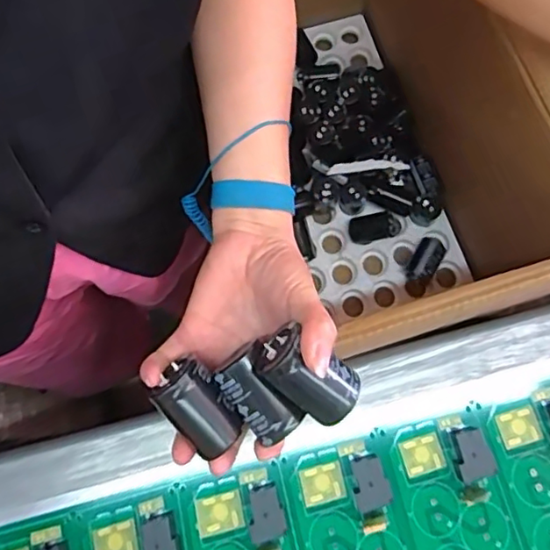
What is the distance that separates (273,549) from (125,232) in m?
0.253

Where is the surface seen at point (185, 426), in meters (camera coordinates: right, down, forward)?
(-0.052, 0.083, 0.365)

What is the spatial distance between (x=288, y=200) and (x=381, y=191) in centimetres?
36.1

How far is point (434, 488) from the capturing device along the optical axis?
0.478 meters

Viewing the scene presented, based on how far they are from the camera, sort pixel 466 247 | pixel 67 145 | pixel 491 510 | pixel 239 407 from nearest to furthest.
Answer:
pixel 67 145 → pixel 239 407 → pixel 491 510 → pixel 466 247

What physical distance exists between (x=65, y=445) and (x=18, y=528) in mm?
66

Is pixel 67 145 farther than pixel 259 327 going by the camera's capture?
No

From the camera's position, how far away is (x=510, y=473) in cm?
47.8

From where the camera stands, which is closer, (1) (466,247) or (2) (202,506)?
(2) (202,506)

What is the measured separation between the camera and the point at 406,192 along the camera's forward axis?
2.411 feet

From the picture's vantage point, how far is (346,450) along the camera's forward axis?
48.6 cm

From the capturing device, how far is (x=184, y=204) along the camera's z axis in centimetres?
44.9

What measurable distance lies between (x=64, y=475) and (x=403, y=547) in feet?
0.844

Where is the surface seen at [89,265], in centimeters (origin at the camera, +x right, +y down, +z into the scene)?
(-13.4, -1.1, 42.7)

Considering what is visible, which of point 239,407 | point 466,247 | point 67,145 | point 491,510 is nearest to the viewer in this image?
point 67,145

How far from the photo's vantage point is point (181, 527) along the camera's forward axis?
484mm

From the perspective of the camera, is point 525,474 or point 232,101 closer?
point 232,101

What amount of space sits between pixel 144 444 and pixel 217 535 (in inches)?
3.37

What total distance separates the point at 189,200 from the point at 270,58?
0.129 metres

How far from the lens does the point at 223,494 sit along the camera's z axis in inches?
19.14

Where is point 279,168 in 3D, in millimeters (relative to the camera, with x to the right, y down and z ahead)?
(3, -75, 389)

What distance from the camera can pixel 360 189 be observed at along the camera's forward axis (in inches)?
28.66

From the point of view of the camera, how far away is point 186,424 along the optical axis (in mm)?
365
